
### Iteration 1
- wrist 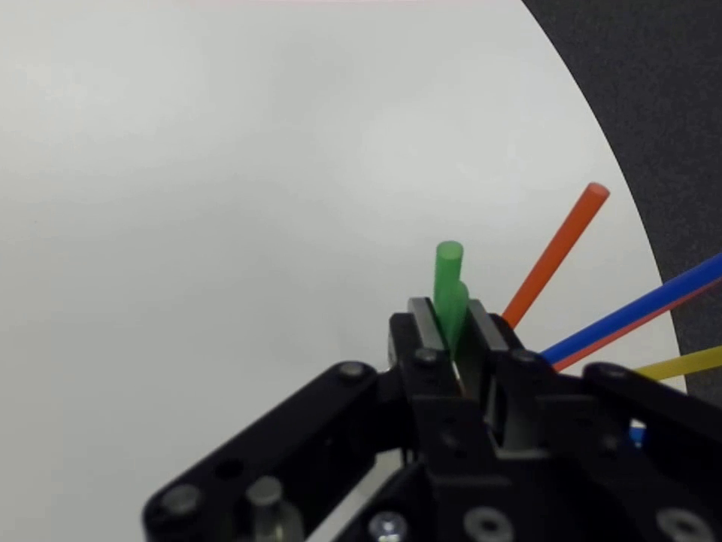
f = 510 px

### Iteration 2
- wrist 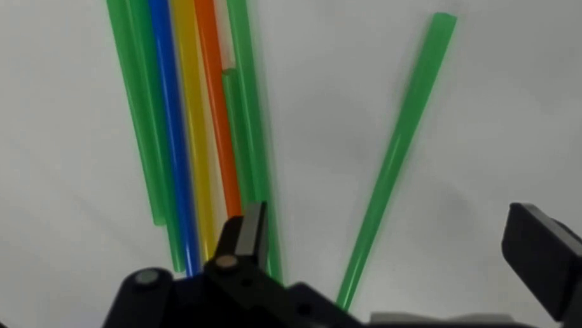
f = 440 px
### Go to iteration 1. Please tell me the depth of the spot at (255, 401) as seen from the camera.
The camera is 33.2cm from the spot at (255, 401).

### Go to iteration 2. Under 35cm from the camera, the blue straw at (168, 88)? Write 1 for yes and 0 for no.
1

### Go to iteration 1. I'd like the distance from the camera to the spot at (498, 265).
That's 45.0cm.

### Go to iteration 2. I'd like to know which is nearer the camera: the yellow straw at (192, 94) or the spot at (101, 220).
Pretty sure it's the yellow straw at (192, 94).

